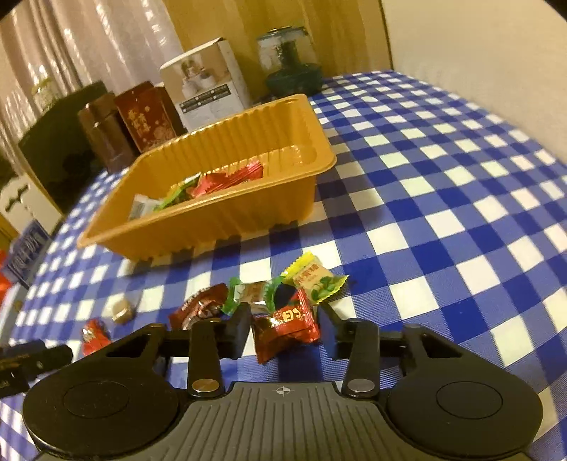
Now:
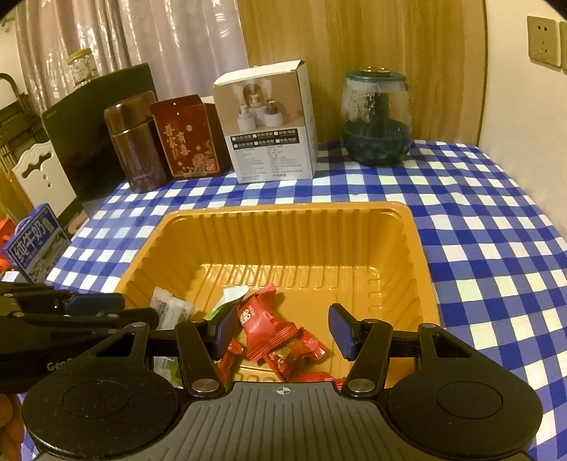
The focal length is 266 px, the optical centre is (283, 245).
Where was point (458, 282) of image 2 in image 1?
[366, 137]
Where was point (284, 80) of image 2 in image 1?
[209, 51]
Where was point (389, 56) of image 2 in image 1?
[293, 17]
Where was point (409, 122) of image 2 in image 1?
[317, 59]
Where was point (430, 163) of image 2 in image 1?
[345, 87]
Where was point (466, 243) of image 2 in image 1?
[373, 118]
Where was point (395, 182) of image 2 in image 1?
[314, 103]
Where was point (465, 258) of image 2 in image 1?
[372, 125]
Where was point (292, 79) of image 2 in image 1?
[215, 49]
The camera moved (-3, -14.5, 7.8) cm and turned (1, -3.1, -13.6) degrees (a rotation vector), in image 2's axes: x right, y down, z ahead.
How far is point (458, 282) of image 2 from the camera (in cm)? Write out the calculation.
Match in image 1: (366, 137)
Lens distortion: too large to triangulate
Depth by eye ≈ 23.8 cm
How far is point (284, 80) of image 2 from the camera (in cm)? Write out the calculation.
Match in image 1: (209, 51)
Lens distortion: too large to triangulate
Depth by eye ≈ 32.0 cm
